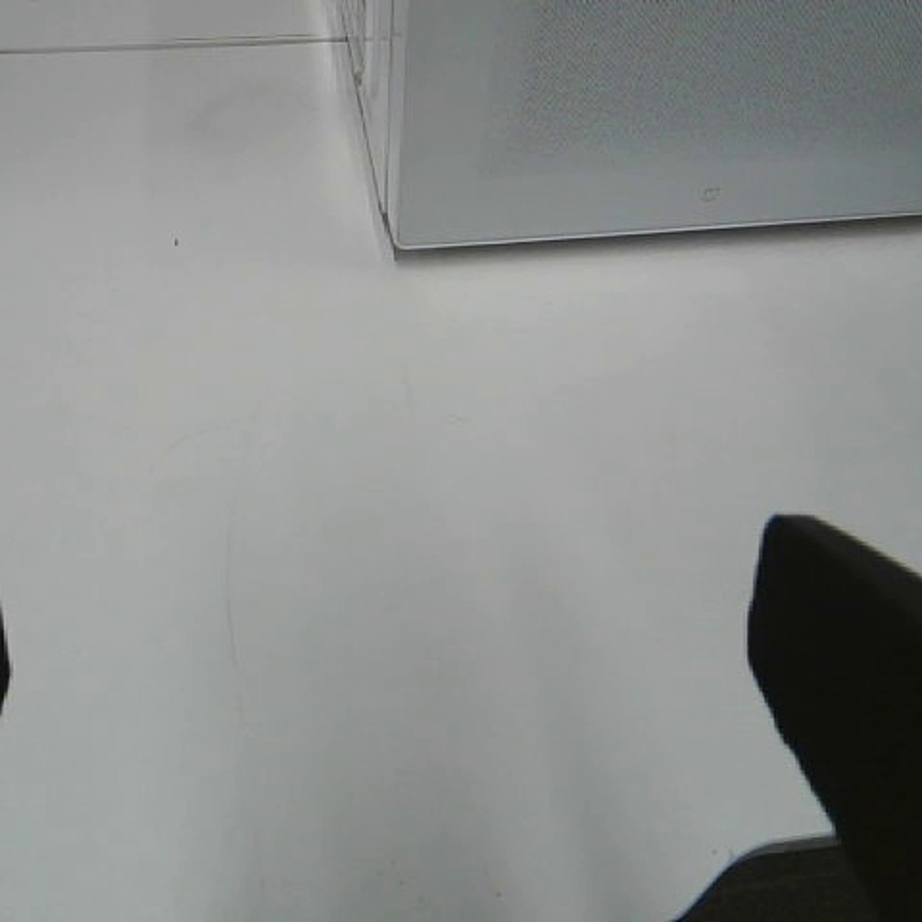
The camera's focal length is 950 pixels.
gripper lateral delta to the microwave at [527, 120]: right: 7.7 cm
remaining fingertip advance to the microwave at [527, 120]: 38.6 cm
